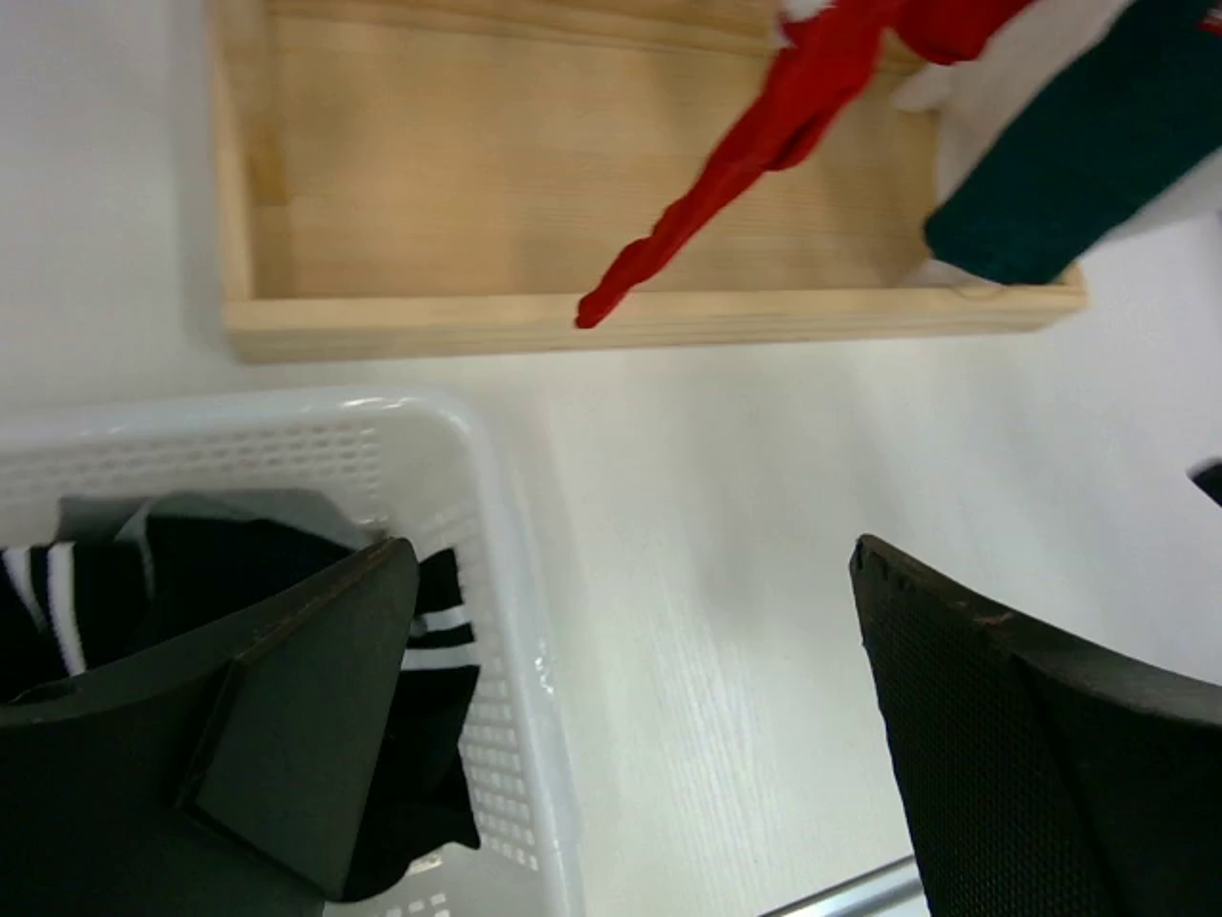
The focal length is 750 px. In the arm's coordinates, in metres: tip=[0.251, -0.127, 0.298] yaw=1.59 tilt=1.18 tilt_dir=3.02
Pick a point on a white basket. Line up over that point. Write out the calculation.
White basket: pixel (409, 463)
Going straight down, the gripper lands at: (495, 620)
Error right in the picture: about -0.041 m
Error up in the picture: about 0.075 m
Picture right, in the arm's axes = (cos(yaw), sin(yaw)) = (cos(1.59), sin(1.59)) = (-0.019, 1.000)
Picture up, in the arm's axes = (-sin(yaw), cos(yaw)) = (-1.000, -0.019)
Move = error right * picture right + error up * picture up = -0.041 * (-0.019, 1.000) + 0.075 * (-1.000, -0.019) = (-0.074, -0.042) m
Target = tip + move = (0.251, -0.127) + (-0.074, -0.042) = (0.177, -0.169) m
Distance to move = sqrt((-0.074)^2 + (-0.042)^2) = 0.085 m
Lined up already (within 0.02 m)? 0.085 >= 0.02, so no
